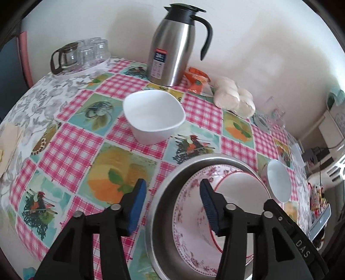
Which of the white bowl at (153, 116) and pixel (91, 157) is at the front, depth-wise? Pixel (91, 157).
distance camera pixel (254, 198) 16.5 centimetres.
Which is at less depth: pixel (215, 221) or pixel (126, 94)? Pixel (215, 221).
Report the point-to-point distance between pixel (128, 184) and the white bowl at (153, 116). 16.8 centimetres.
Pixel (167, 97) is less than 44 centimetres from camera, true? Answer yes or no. Yes.
